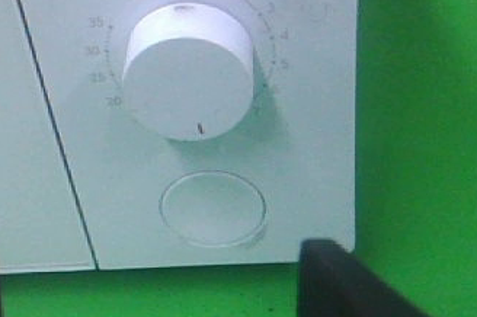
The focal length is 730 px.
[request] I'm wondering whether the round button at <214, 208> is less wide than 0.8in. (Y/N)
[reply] N
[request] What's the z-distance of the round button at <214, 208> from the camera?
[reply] 24.5cm
